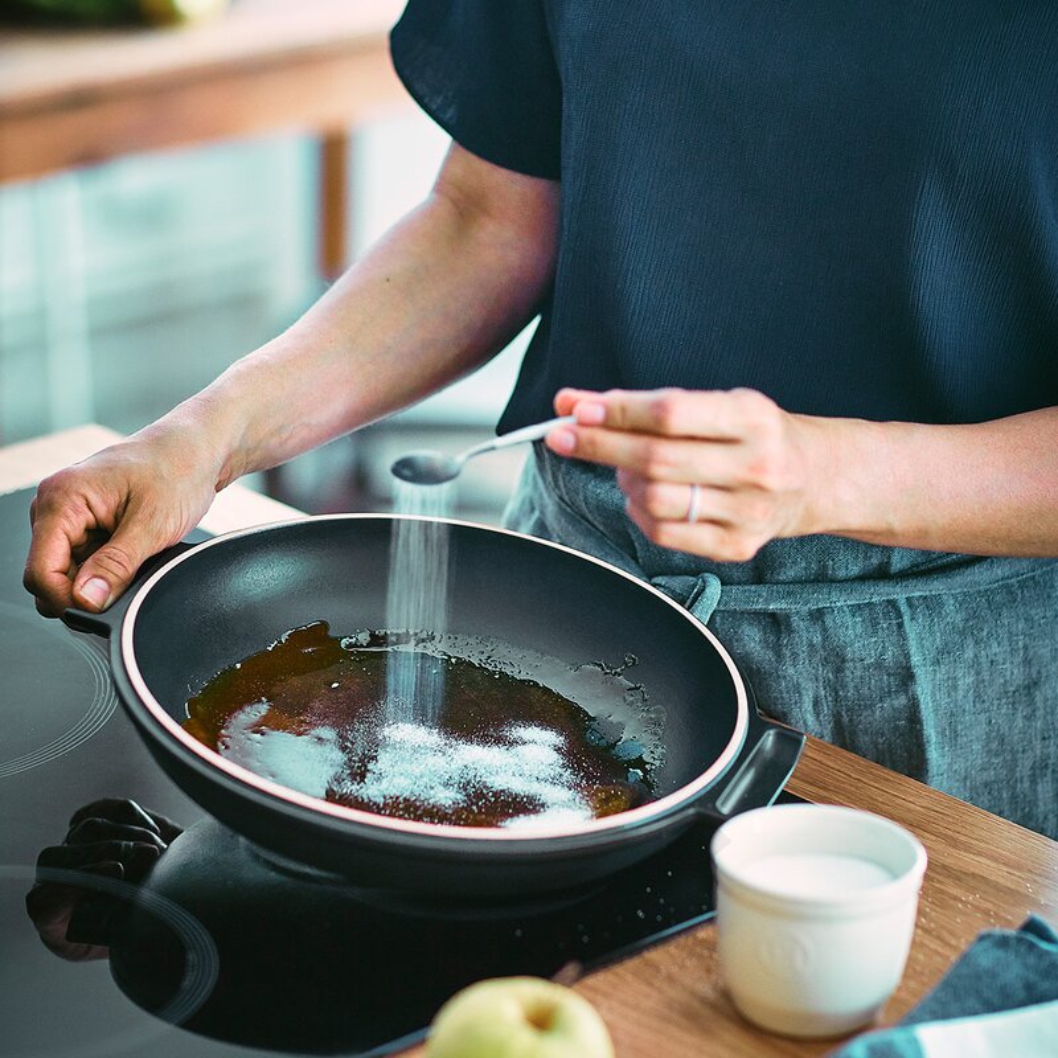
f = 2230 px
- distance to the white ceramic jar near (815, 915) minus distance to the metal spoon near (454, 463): -291 millimeters
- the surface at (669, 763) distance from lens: 1036 millimeters
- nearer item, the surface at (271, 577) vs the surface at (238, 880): The surface at (238, 880)
